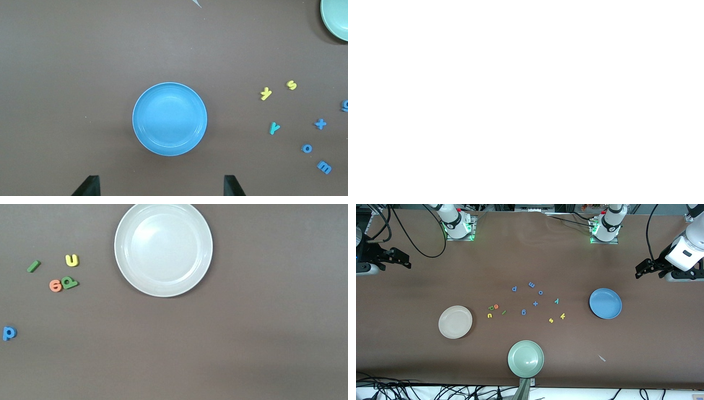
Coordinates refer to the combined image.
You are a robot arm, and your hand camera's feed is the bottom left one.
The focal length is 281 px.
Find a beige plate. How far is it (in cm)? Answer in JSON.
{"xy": [162, 247], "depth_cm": 58.2}
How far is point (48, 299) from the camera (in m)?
0.617
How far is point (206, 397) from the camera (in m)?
0.651
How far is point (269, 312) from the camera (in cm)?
60.8
